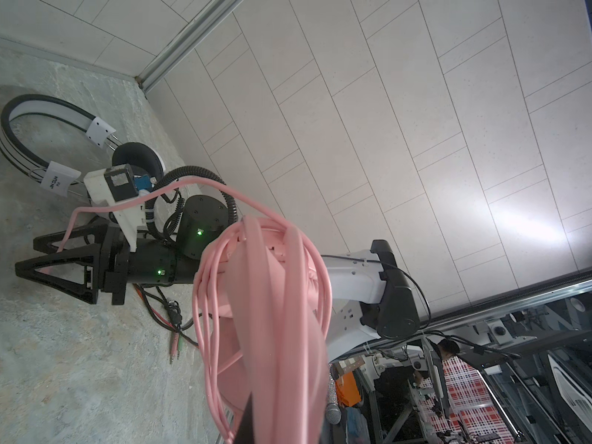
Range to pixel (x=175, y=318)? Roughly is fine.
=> Roughly 437 mm.
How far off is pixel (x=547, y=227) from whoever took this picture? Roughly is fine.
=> Roughly 731 mm.
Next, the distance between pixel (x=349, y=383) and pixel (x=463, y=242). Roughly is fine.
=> Roughly 734 mm.
